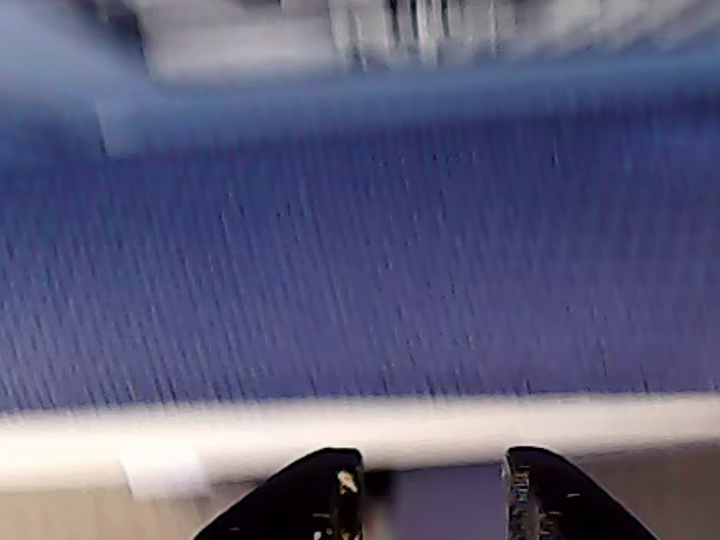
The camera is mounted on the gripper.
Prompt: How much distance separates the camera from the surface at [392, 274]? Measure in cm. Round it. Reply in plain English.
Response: Looks like 31cm.

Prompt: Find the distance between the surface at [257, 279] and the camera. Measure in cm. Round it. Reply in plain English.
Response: Somewhere near 31cm.

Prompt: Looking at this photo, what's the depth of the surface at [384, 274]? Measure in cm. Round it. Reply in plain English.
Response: It's about 31cm away.

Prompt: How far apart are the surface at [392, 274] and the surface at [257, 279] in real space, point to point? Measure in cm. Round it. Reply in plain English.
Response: Estimated: 4cm.

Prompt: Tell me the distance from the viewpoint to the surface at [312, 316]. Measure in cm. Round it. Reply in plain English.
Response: I'd estimate 32cm.

